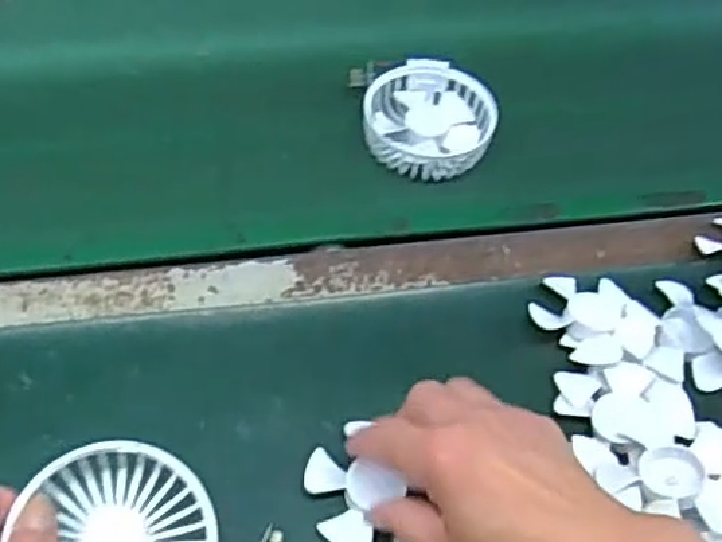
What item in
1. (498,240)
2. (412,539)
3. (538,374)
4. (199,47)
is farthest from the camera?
(199,47)

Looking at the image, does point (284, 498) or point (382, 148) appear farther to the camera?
point (382, 148)

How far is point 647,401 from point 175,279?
0.936ft

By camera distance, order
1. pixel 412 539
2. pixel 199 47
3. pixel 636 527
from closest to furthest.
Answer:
pixel 636 527, pixel 412 539, pixel 199 47

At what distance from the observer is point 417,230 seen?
549 millimetres

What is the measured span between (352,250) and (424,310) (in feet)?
0.217

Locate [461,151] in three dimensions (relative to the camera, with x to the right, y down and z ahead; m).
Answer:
(0.068, -0.081, 0.571)

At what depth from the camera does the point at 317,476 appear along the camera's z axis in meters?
0.437

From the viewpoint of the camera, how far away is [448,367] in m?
0.483

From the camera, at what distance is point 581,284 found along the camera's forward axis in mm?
522

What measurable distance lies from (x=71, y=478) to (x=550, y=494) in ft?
0.725

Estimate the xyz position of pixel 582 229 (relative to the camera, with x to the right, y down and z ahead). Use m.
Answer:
(0.148, -0.028, 0.559)

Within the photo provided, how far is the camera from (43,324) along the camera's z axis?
48.4cm

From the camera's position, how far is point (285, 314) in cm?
49.3

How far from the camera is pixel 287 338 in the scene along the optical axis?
484 millimetres

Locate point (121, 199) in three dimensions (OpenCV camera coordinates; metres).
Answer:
(-0.177, -0.053, 0.619)

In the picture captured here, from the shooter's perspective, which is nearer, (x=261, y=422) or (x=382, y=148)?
(x=261, y=422)

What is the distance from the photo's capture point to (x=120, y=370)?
469 millimetres

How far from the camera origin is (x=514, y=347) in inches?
19.34

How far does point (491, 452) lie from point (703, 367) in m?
0.208

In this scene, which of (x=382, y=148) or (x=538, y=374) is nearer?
(x=538, y=374)

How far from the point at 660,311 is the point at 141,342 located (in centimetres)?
31.2

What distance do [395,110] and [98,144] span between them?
22.1 centimetres
